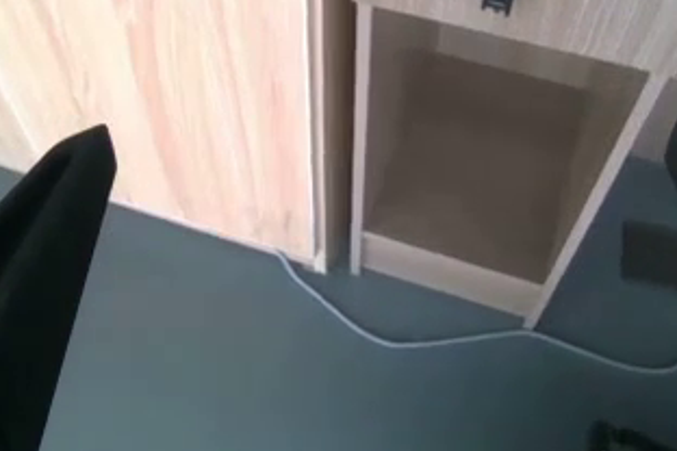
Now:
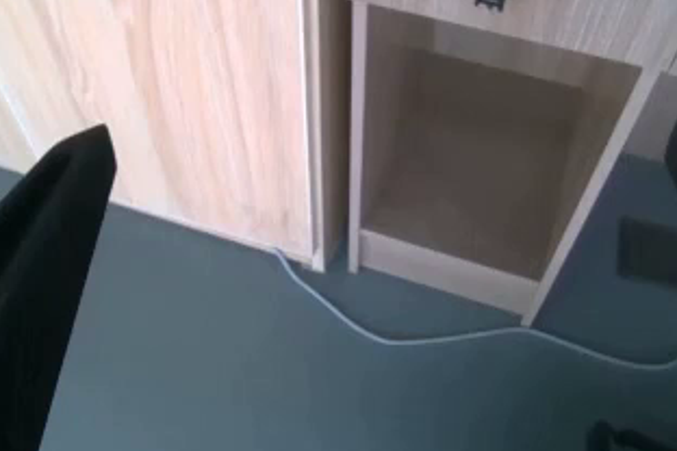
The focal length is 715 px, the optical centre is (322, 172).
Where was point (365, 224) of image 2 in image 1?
[367, 226]
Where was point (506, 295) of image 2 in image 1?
[509, 298]
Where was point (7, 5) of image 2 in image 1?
[8, 5]
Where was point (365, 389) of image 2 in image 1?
[367, 391]
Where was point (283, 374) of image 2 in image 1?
[284, 376]
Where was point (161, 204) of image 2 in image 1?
[162, 205]
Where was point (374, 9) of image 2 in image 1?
[378, 12]
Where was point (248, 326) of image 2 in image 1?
[249, 327]
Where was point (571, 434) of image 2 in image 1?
[573, 435]
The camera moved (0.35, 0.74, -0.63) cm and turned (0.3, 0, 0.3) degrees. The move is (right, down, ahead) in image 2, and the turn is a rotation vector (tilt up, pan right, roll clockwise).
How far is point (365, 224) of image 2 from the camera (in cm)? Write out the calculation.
In image 1: (367, 226)
Lens distortion: small
Without the rotation = (367, 226) rotated by (-0.3, 0, -0.3) degrees = (367, 230)
Parallax in y = 230 - 224 = 6 px, too small to triangulate
Depth ≈ 106.5 cm
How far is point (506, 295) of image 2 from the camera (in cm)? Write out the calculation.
In image 1: (509, 298)
Lens distortion: small
Without the rotation = (509, 298) rotated by (-0.3, 0, -0.3) degrees = (510, 301)
Parallax in y = 301 - 295 = 6 px, too small to triangulate
Depth ≈ 107.6 cm
